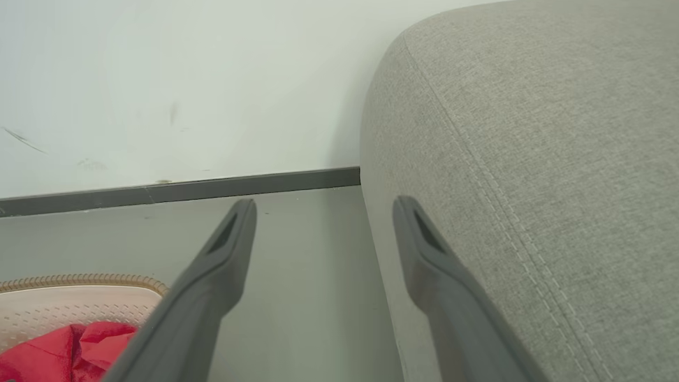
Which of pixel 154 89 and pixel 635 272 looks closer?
pixel 635 272

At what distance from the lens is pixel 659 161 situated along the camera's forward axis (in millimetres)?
173

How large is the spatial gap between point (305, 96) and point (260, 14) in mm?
128

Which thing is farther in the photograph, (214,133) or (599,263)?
(214,133)

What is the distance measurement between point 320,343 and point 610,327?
1.221ft

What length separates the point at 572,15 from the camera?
300mm

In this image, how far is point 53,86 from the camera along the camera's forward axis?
17.18 inches

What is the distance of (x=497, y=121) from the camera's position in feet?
0.728

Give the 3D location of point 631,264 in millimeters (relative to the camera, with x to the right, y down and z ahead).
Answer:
(121, 30, 149)

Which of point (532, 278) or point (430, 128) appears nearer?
point (532, 278)

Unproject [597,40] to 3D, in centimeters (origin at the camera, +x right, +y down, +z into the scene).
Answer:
(18.7, -11.0, 26.0)

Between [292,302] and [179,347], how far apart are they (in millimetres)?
456

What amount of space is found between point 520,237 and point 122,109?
1.733 ft

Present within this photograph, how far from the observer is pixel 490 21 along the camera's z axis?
12.31 inches

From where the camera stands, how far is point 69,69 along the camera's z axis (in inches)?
16.66

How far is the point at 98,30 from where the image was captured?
1.295ft

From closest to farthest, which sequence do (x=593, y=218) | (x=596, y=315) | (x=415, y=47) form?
(x=596, y=315), (x=593, y=218), (x=415, y=47)

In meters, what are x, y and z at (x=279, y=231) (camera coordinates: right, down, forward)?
(-0.102, 0.070, 0.584)

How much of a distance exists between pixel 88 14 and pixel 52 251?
412 millimetres

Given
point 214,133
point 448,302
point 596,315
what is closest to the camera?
point 448,302

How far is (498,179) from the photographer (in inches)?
7.84

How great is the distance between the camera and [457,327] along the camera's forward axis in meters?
0.065

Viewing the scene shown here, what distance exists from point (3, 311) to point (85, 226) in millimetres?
263
